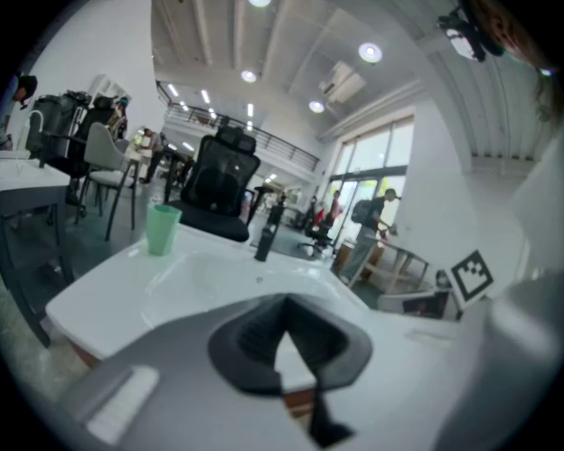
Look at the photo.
What's the depth to the point at 339,178? Tell me briefly.
=> It's 4.7 m away.
the depth at the point at 288,183? Tell me briefly.
=> I'd estimate 6.2 m.
Which has more distance from the camera: the point at 405,230 or the point at 331,184? Tell me briefly.
=> The point at 331,184 is further away.
Please report the distance between the lens and the point at 352,164. Tell me briefly.
=> Close to 4.4 m.
please estimate depth for the point at 194,238
Tell me briefly.
=> I'd estimate 0.4 m.
Depth estimate for the point at 319,164, please. Tell me briefly.
=> About 5.7 m from the camera.
